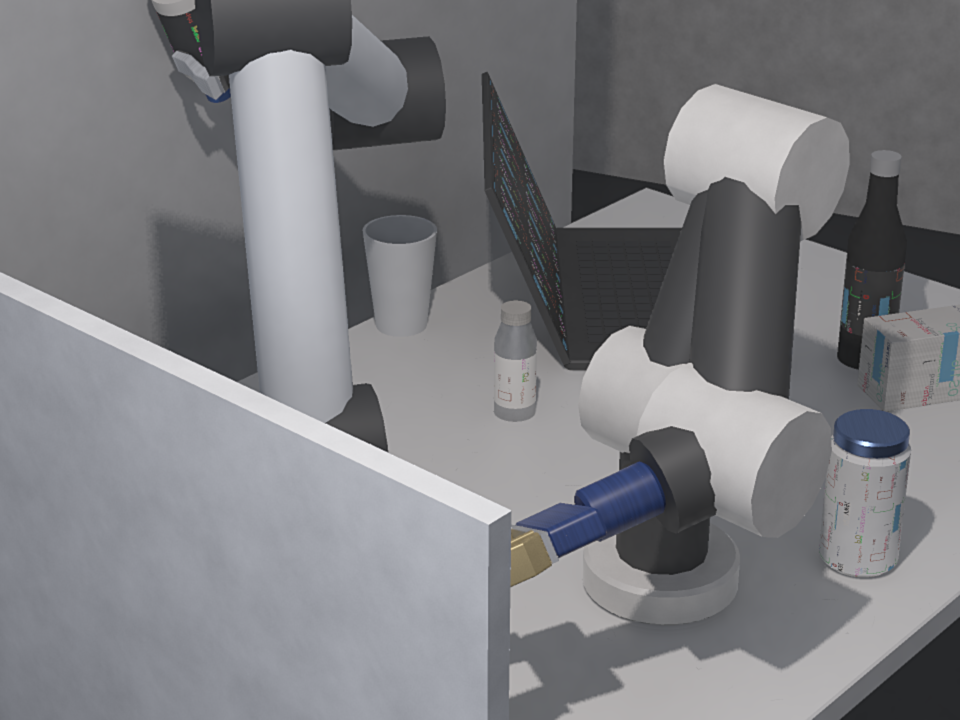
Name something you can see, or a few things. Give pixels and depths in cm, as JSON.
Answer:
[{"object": "cup", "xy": [400, 272], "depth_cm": 212.0}, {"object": "jar", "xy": [865, 493], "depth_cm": 170.7}]

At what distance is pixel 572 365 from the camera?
6.863ft

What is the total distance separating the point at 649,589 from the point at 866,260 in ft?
1.762

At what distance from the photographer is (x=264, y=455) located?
1.253 metres

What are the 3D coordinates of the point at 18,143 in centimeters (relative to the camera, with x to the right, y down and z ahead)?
(-44.7, -20.9, 192.6)

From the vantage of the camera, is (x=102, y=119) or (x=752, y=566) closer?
(x=752, y=566)

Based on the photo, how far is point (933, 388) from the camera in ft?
6.640

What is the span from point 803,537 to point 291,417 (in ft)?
2.345

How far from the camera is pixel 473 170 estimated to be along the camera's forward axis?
247.2cm

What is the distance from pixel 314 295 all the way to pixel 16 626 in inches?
13.72

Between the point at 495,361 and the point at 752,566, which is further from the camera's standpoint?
the point at 495,361

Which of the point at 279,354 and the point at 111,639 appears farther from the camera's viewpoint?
the point at 279,354

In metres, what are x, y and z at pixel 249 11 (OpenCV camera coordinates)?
(-0.175, -0.265, 1.513)

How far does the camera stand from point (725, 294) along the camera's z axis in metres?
1.554

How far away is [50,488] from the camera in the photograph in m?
1.446

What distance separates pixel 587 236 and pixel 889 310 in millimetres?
437

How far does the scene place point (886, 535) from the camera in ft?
5.676

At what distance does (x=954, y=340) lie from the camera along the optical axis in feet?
6.576
